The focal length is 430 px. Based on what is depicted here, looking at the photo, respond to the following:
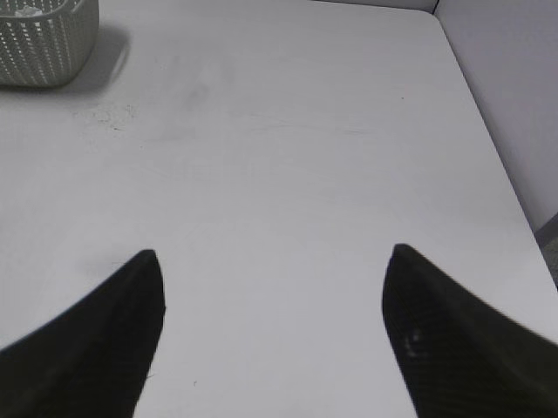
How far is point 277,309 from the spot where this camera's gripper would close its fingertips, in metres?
0.209

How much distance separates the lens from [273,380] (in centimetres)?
28.7

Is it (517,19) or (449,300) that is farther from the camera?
(517,19)

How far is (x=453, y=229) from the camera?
38.6cm

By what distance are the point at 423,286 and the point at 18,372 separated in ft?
0.255

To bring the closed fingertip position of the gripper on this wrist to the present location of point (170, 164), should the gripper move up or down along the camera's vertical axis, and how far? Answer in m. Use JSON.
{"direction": "up", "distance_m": 0.053}

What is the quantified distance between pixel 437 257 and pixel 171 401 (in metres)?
0.235

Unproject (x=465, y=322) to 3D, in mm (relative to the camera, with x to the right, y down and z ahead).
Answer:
(34, 24, 81)

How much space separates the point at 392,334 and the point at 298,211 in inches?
10.57

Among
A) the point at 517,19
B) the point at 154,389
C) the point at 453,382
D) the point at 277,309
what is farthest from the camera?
the point at 517,19

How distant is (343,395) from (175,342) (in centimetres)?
11.9

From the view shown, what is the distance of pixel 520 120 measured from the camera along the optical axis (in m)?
0.451

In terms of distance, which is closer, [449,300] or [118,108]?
[449,300]

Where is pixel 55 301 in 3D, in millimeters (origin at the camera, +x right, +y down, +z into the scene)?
(-161, 78, 308)

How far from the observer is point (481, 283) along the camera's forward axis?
0.352 meters

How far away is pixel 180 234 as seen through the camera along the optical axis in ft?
1.166

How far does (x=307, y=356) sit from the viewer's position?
30.0 cm

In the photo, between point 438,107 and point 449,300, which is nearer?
point 449,300

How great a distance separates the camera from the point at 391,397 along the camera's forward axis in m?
0.288

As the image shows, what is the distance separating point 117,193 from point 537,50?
43.1 cm

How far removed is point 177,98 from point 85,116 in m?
0.094

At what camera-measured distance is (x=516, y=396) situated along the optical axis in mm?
61

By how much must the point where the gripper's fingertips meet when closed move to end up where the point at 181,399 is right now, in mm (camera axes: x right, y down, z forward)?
(-62, 106, 153)

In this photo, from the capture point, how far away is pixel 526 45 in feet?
1.482

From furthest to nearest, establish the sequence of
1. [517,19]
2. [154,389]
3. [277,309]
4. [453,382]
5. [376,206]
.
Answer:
[517,19]
[376,206]
[277,309]
[154,389]
[453,382]

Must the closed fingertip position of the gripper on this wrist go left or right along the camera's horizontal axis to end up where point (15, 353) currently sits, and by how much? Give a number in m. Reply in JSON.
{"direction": "left", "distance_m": 0.043}

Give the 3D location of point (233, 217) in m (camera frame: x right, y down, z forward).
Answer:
(-0.042, 0.021, 0.372)
